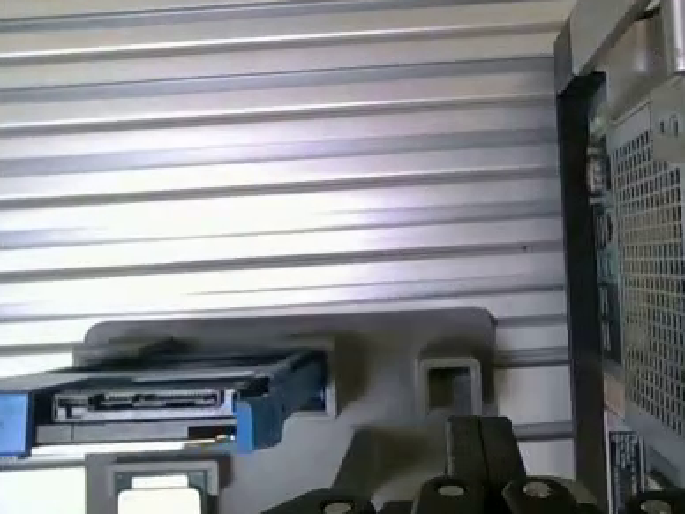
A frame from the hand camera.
In camera coordinates, the disk at [127, 401] has a depth of twenty-three centimetres.
Measured point to point, point [94, 133] and the disk at [127, 401] are twenty-one centimetres apart.
Measured from the camera, point [45, 105] is forty centimetres away.
Comparing how far point [2, 398] and point [94, 133] are from the camera, the nearer is point [2, 398].
From the look of it, point [495, 124] is thirty-seven centimetres from the camera.
